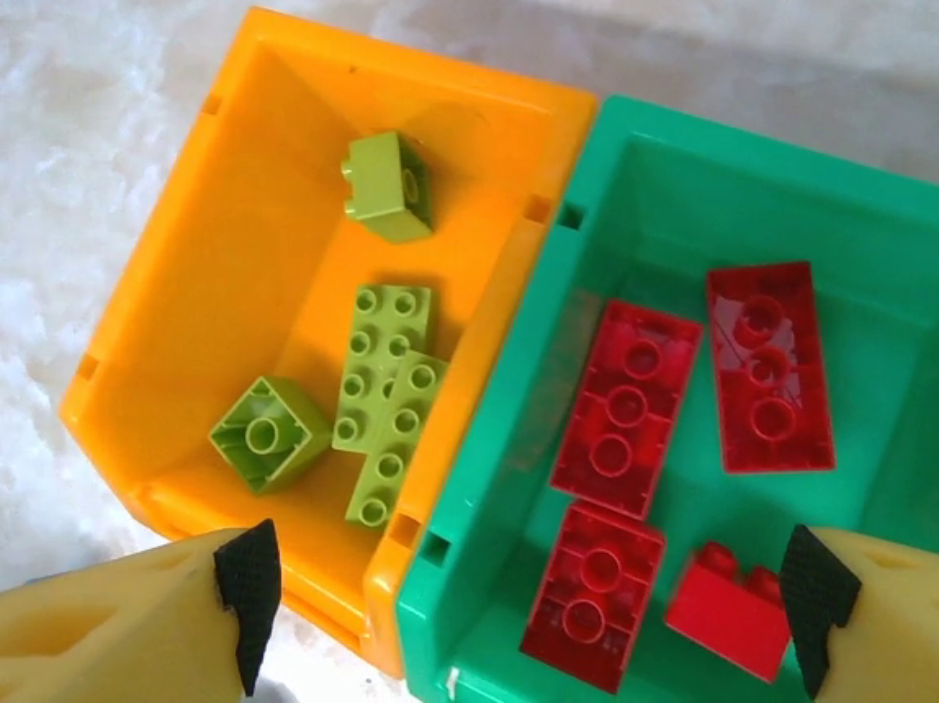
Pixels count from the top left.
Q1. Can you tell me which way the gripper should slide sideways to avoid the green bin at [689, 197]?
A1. left

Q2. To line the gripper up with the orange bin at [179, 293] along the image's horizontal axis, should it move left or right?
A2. left

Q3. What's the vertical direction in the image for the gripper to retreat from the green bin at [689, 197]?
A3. down

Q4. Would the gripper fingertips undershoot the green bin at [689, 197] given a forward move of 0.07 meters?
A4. yes

